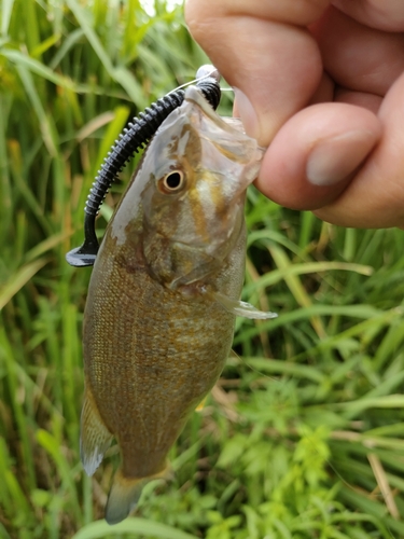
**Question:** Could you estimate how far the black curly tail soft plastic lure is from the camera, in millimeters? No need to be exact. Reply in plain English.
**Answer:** Approximately 168mm.

